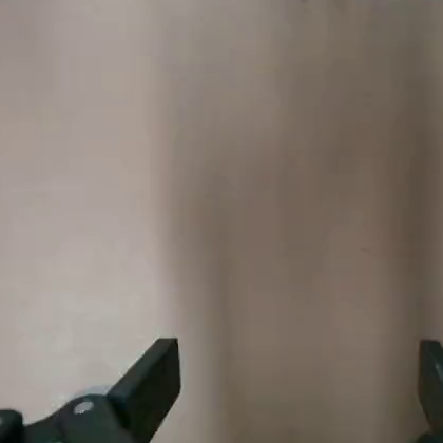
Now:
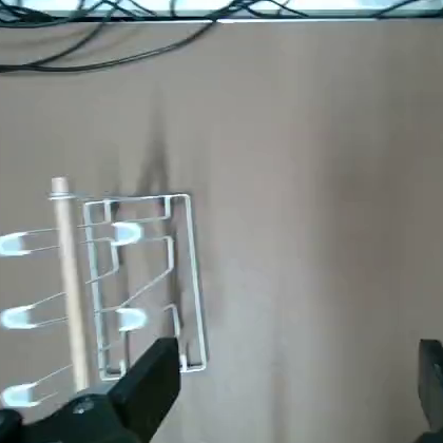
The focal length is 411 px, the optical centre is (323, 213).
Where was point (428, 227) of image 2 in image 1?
[258, 239]
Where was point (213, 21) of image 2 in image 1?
out of view
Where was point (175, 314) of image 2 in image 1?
out of view
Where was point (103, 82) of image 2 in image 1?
out of view
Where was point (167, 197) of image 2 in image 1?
out of view
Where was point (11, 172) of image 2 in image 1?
out of view
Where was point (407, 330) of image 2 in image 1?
[235, 363]
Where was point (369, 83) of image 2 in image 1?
[179, 58]
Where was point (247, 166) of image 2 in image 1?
[1, 164]
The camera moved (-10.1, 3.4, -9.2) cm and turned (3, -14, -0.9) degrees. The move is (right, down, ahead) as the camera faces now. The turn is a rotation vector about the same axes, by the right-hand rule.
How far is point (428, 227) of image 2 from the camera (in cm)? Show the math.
Match in image 1: (258, 239)
Lens distortion: small
With the camera's turn undone = (258, 239) rotated by (-3, 14, 0.9) degrees = (358, 260)
Disparity in x = 358 − 428 = -70 px
Pixels from centre = 358 − 323 = 35 px
Depth = (focal length × move right − pixels from centre × move ahead) ÷ disparity = (411 × (-10.1) − 35 × (-9.2)) ÷ (-70) = (-4151.1 − (-322)) ÷ (-70) = -3829.1 ÷ (-70) = 54.7 cm
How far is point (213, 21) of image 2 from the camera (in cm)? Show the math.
Match in image 1: out of view, so can't triangulate
Depth ≈ 53.5 cm
